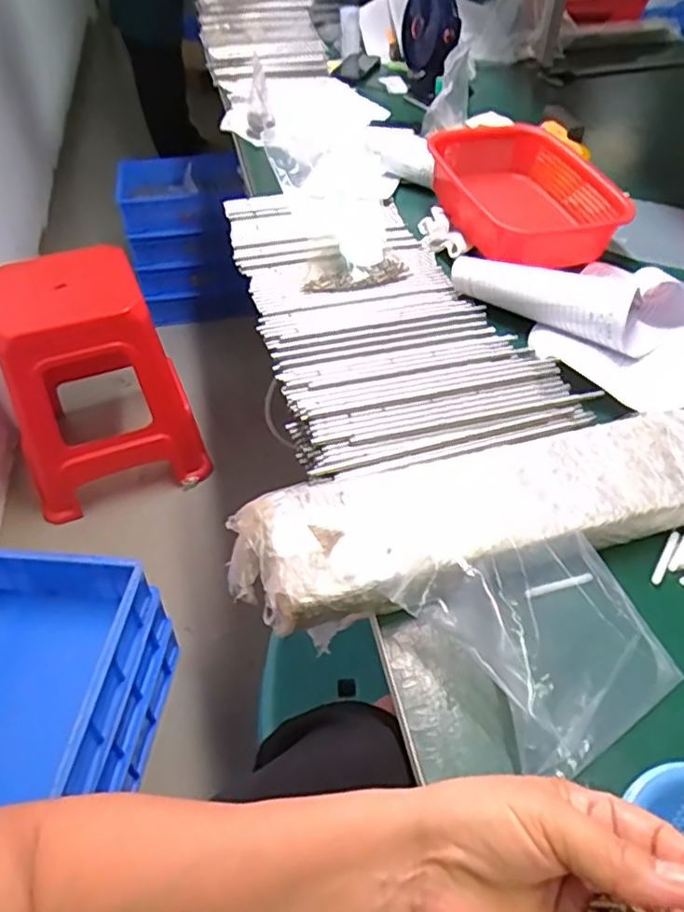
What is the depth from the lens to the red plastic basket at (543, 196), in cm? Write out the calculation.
Edges: (437, 200), (631, 200)
True size across the view ≈ 28.5 cm
Size in pixels = 631 − 437 = 194 px
Focal length ≈ 620 px
Distance = focal length × true size / size in pixels = 620 × 28.5 / 194 = 91.1 cm
